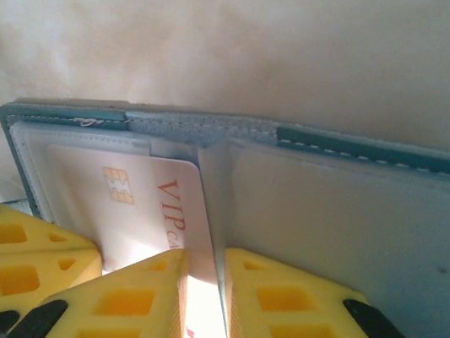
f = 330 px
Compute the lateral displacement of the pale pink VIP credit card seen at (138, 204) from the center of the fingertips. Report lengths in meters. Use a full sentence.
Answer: To be in line with the pale pink VIP credit card seen at (138, 204), the fingertips should slide 0.019 m to the left.
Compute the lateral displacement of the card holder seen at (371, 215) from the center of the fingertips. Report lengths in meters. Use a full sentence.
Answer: To be in line with the card holder seen at (371, 215), the fingertips should slide 0.033 m to the right.
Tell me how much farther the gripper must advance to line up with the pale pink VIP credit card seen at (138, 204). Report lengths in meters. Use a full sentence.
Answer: Along the gripper's pointing direction, the pale pink VIP credit card seen at (138, 204) lies ahead of the fingertips by 0.008 m.
